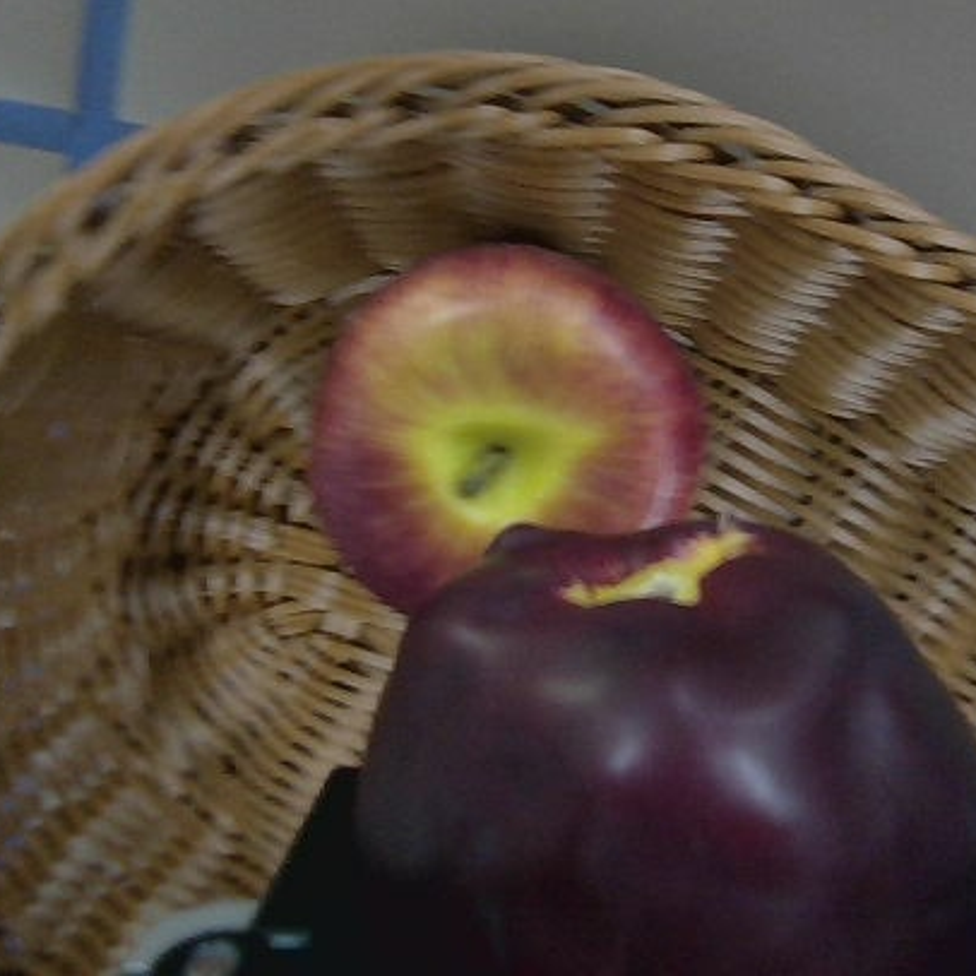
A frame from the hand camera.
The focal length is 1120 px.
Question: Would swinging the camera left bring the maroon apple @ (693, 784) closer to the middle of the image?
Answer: no

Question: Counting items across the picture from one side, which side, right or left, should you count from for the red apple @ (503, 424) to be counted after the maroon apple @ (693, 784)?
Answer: right

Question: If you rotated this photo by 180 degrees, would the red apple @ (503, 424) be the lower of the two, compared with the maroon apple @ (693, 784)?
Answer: yes

